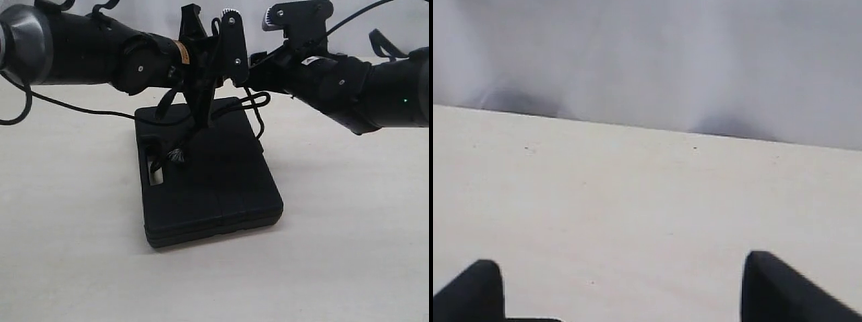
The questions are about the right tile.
range the white backdrop near (603,16) to the pale table near (636,202) ... 143 mm
the pale table near (636,202) distance from lens ... 405 mm
measured depth of the white backdrop near (603,16) ... 410 mm
the surface at (449,90) z-depth ... 473 mm
farther from camera (the surface at (649,13) vs the surface at (766,133)) ... The surface at (766,133)
the surface at (766,133) ↔ the surface at (778,96) distance ... 38 mm
